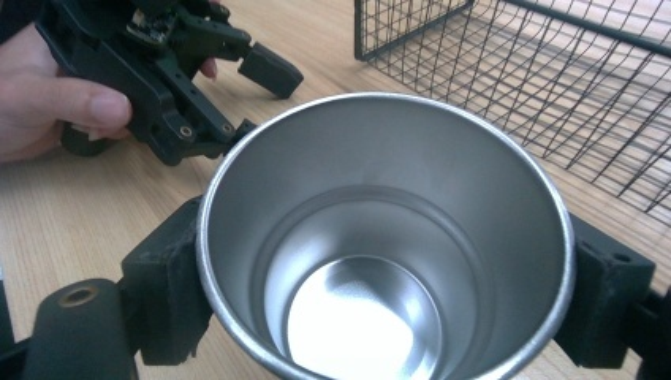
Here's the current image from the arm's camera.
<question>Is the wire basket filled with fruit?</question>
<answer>No, it isn't.</answer>
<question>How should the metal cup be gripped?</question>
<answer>Hold it by its outer sides with even, gentle pressure and keep it level so it doesn't slip.</answer>
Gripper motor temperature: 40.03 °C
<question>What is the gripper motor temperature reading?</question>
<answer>40.03 °C</answer>
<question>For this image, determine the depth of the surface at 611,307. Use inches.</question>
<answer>Around 2.5 in</answer>
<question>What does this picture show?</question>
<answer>A shiny metal cup sits between black gripper fingers above a light wood-grain surface, with a hand holding another black device and a dark wire basket behind.</answer>
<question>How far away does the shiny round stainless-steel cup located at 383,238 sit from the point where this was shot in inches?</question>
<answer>Around 5.0 in</answer>
